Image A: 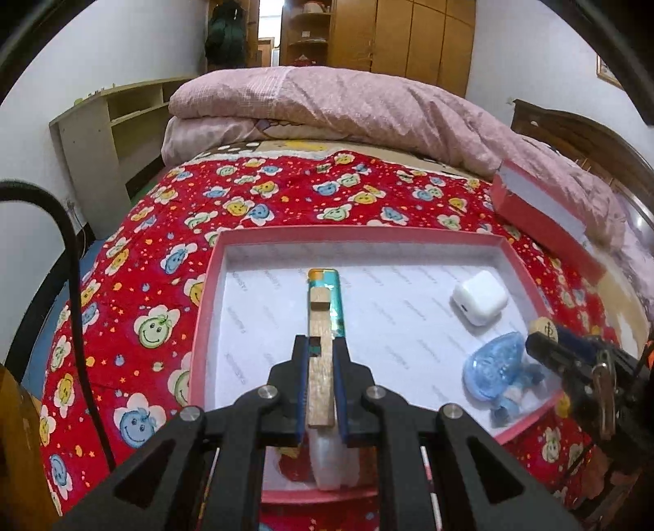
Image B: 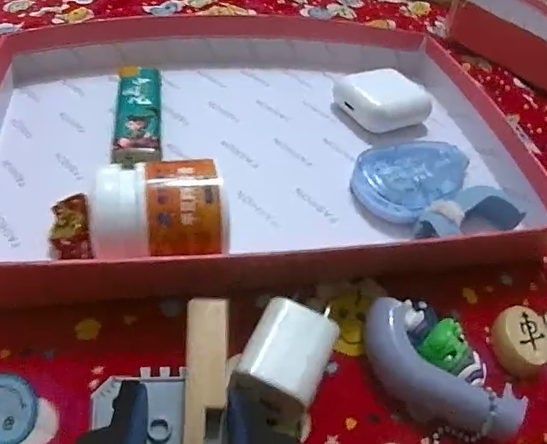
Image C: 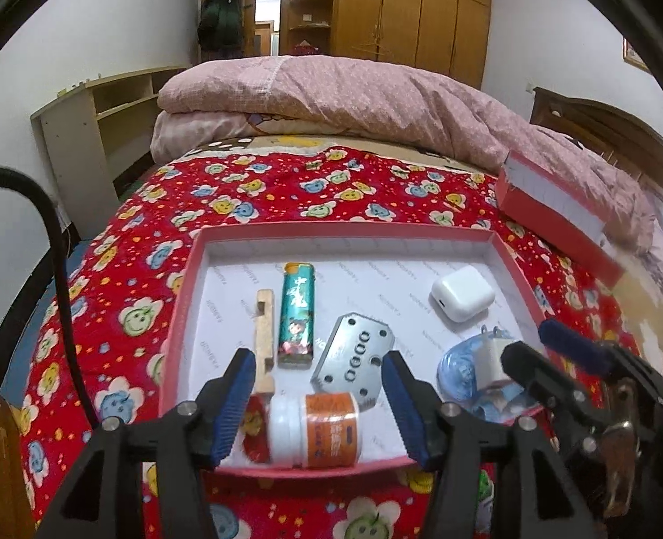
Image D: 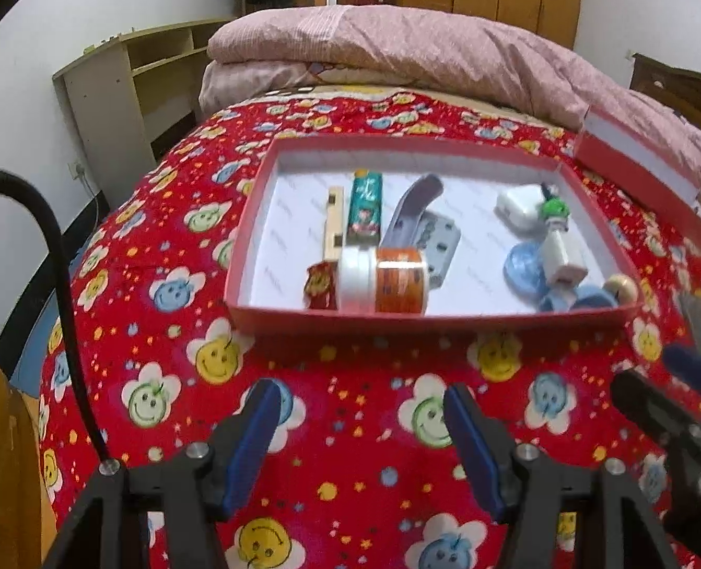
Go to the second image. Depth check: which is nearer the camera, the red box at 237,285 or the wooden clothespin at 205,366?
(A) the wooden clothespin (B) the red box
A

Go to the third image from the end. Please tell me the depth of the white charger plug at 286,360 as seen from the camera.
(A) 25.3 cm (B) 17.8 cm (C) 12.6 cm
C

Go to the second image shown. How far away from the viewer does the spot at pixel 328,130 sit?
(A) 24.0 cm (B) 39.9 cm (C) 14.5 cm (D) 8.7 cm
A

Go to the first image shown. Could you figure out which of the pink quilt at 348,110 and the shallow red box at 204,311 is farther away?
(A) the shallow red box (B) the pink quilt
B

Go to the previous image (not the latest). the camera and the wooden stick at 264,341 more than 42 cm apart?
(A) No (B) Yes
A

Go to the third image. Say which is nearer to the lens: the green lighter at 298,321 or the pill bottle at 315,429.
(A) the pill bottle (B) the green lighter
A

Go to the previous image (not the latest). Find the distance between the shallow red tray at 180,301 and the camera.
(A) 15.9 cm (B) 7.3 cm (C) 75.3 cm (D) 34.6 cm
A

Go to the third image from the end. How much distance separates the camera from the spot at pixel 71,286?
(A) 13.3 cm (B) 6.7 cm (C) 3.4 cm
A

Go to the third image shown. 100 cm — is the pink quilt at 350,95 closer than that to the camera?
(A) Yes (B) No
A

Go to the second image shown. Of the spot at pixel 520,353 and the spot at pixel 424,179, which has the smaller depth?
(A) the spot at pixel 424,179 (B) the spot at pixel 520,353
B

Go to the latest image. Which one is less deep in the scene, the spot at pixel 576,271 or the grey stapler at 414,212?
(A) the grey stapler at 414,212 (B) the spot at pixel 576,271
B

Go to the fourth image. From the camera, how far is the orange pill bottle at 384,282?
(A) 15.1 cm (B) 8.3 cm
A

